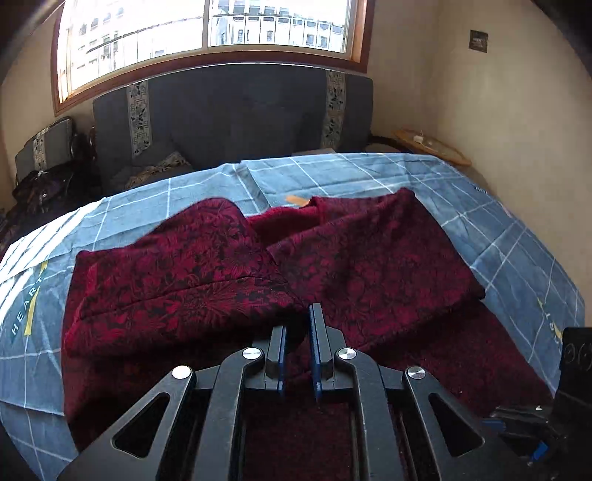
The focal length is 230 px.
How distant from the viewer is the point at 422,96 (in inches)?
53.14

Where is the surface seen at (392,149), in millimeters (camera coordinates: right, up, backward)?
(538, 562, -1112)

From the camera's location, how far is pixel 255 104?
0.94m

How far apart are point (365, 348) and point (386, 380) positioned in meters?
0.10

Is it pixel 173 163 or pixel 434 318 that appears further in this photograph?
pixel 173 163

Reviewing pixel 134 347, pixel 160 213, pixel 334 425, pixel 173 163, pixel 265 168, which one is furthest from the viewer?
pixel 173 163

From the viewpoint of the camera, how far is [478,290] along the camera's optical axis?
199mm

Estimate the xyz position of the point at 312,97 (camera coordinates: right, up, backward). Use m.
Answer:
(0.079, 0.800, -1.003)

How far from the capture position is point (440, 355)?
0.15 meters

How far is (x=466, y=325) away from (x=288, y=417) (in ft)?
0.61

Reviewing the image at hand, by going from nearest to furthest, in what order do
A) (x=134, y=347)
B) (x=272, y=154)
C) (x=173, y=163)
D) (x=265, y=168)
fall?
(x=134, y=347), (x=265, y=168), (x=173, y=163), (x=272, y=154)

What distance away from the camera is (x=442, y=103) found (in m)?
1.26

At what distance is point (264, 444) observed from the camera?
10.4cm

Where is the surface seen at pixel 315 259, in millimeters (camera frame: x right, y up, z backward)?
(16, -9, -201)

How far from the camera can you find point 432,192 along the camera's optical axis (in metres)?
0.40

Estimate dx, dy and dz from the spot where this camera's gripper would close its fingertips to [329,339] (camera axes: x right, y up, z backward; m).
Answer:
(0.013, -0.001, 0.045)

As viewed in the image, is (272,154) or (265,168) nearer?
(265,168)

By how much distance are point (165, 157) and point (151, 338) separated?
1.12 m

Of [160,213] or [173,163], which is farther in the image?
[173,163]

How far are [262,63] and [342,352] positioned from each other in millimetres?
1242

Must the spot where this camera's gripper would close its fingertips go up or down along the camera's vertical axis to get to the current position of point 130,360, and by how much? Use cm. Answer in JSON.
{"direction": "down", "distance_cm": 3.0}

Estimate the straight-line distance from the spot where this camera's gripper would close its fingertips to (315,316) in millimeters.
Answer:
35

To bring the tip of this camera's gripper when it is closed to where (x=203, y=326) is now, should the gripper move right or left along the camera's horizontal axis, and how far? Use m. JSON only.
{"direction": "left", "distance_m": 0.044}

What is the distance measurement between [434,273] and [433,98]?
6.420ft

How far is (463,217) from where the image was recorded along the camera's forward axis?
0.35 metres

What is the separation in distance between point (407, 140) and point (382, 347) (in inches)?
50.45

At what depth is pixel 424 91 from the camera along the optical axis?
4.339ft
